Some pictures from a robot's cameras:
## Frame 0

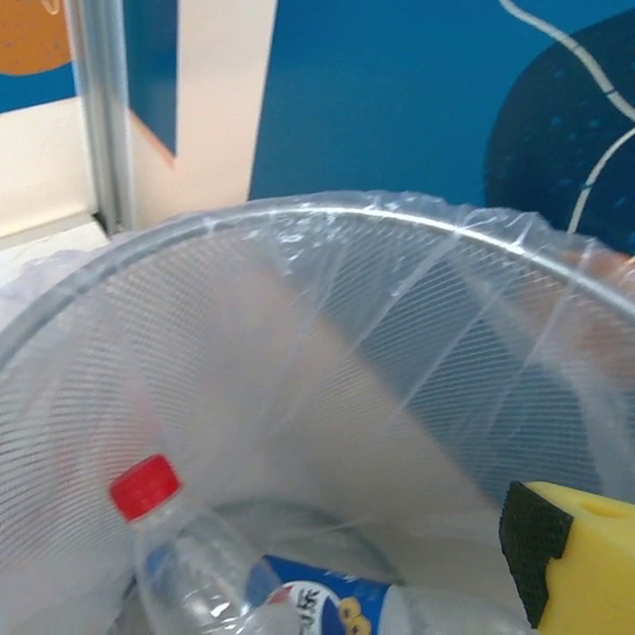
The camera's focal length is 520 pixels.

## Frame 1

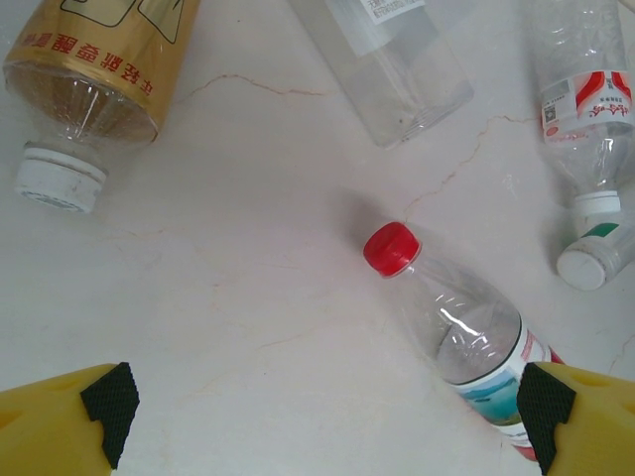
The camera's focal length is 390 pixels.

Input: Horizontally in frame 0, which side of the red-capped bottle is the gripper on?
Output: right
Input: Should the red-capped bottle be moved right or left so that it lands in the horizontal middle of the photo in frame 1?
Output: left
